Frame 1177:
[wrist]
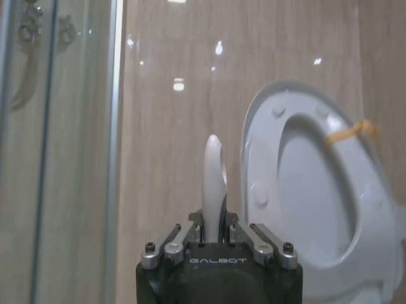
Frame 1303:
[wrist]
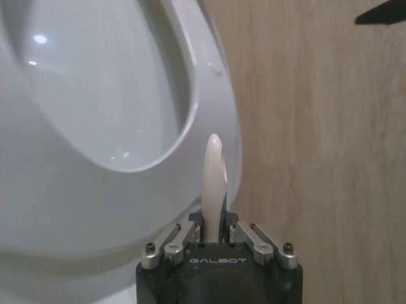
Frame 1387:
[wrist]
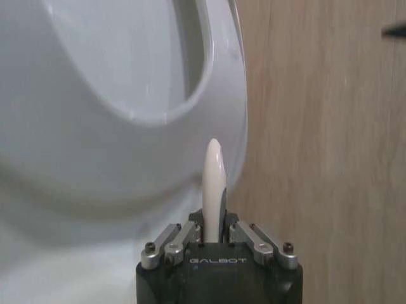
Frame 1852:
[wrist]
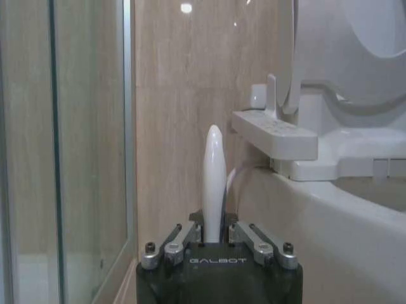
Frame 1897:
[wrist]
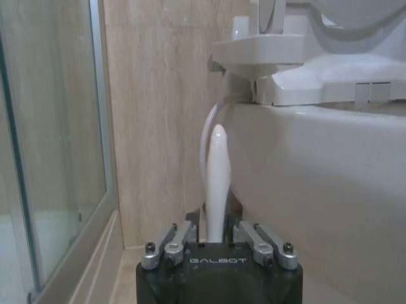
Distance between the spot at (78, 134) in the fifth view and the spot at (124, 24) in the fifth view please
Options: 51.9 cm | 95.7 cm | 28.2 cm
28.2 cm
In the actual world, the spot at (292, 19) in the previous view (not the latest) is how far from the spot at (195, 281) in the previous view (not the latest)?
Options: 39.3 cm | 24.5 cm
39.3 cm
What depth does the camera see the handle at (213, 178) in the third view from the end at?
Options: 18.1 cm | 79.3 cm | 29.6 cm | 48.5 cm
18.1 cm
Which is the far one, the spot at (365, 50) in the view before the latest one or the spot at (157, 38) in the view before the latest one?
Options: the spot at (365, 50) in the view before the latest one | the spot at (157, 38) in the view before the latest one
the spot at (157, 38) in the view before the latest one
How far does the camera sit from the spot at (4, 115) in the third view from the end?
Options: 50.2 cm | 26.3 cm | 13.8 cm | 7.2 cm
13.8 cm
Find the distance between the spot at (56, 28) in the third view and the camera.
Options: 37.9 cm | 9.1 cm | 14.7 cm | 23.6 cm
14.7 cm
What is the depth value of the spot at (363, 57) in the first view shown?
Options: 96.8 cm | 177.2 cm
96.8 cm
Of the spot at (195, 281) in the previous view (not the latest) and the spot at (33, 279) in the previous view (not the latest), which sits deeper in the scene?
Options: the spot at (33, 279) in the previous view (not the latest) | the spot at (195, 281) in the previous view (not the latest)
the spot at (33, 279) in the previous view (not the latest)
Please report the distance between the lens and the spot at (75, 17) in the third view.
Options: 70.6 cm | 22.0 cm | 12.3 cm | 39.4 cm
22.0 cm
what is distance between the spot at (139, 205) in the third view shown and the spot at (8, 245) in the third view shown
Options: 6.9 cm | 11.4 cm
11.4 cm
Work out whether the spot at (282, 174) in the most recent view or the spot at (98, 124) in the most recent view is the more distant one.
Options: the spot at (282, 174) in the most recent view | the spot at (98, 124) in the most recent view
the spot at (98, 124) in the most recent view
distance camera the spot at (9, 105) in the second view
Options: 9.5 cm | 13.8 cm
13.8 cm
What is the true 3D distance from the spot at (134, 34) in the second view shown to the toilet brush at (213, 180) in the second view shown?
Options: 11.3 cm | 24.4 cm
24.4 cm
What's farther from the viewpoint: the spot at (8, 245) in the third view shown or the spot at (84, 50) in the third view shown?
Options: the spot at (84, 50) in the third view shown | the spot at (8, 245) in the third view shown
the spot at (84, 50) in the third view shown
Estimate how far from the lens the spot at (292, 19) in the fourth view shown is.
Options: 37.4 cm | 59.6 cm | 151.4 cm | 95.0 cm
37.4 cm
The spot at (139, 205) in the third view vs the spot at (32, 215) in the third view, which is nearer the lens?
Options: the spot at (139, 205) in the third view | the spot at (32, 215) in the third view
the spot at (32, 215) in the third view
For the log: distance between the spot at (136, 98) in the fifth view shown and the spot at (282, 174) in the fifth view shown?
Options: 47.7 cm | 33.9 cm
47.7 cm
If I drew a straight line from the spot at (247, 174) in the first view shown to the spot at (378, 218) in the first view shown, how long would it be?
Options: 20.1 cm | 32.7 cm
32.7 cm
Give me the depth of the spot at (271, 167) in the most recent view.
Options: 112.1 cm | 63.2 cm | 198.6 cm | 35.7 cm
35.7 cm
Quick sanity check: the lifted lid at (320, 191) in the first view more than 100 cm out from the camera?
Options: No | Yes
No
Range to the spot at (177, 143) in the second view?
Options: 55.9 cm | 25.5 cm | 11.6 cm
25.5 cm
